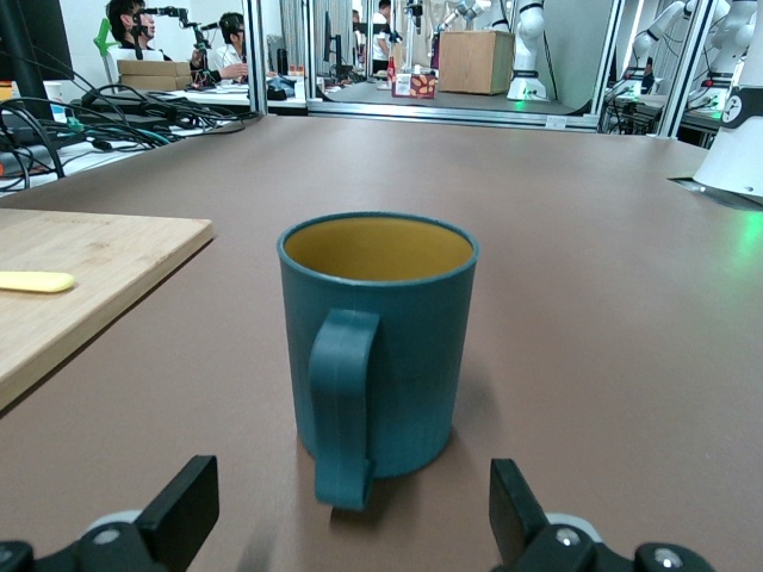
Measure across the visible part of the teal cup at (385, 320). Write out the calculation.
True size ≈ 11.4 cm
Endpoints: (374, 212), (402, 474)
Size in the image = sqrt((402 - 374)^2 + (474 - 212)^2) = 263 px
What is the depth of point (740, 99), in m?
0.647
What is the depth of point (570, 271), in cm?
40.5
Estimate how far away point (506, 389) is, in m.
0.254
